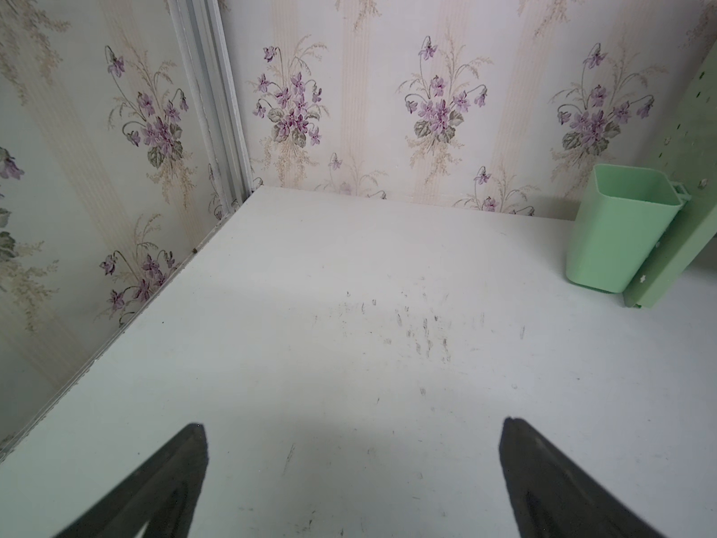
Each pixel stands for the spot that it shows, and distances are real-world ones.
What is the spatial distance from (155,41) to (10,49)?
0.485 ft

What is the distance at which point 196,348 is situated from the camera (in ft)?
0.903

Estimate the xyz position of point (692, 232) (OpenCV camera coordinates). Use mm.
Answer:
(281, -29, 257)

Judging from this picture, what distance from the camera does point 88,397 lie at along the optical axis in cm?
23.9

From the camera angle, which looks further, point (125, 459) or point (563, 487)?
point (125, 459)

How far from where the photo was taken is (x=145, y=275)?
13.93 inches

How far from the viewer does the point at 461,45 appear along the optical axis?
1.302 feet

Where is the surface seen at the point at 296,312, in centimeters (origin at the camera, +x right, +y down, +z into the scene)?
(-6.4, 4.2, 31.0)

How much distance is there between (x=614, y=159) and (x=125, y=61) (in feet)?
2.031

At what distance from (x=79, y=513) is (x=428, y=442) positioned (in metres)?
0.226

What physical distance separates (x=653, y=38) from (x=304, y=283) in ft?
1.661

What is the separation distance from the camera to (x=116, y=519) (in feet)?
0.197

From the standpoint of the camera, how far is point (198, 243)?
1.432 ft

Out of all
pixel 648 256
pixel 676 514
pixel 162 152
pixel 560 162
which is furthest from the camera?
pixel 560 162

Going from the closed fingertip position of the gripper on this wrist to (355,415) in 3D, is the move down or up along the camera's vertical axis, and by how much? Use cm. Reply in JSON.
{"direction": "down", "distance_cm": 5.5}

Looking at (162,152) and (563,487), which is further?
(162,152)

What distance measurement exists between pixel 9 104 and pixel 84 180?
68 millimetres

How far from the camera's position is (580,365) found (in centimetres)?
26.9

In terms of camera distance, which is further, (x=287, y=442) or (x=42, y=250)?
(x=42, y=250)

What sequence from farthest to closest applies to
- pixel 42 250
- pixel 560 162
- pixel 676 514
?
pixel 560 162
pixel 42 250
pixel 676 514

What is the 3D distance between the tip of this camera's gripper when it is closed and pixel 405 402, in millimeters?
159

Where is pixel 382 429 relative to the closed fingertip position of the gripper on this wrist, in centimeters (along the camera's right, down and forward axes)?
(1.9, 6.1, 13.0)

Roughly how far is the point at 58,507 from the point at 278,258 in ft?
0.845

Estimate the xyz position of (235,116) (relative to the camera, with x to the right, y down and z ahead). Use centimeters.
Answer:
(-18.7, -21.6, 45.3)

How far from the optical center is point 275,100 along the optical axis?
46.7cm

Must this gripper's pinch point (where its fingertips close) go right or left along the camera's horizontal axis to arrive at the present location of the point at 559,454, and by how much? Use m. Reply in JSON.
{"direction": "right", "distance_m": 0.052}

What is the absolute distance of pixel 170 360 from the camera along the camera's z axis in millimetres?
266
